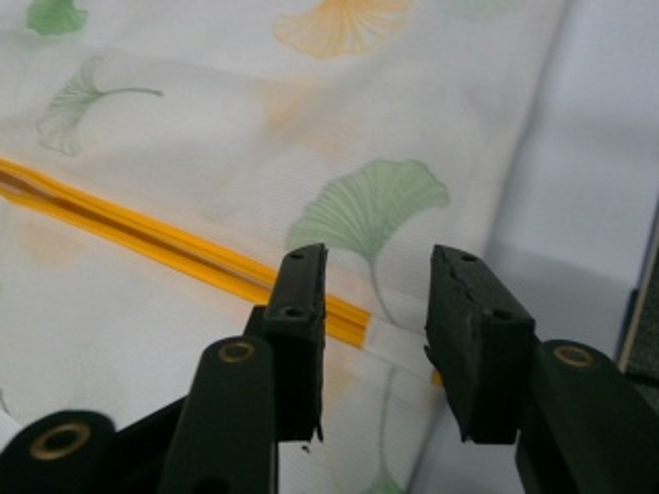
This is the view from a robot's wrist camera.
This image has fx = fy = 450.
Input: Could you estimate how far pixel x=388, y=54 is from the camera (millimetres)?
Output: About 164 millimetres.
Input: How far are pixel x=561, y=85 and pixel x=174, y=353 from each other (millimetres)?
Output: ~157 millimetres
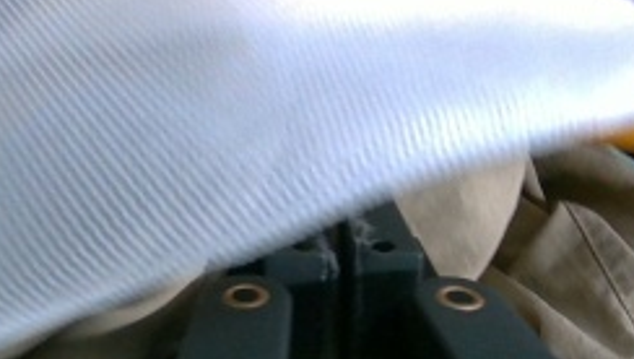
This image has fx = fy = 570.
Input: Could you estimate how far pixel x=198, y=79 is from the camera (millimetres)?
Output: About 75 millimetres.
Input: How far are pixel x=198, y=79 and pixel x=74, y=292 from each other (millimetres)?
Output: ~32 millimetres
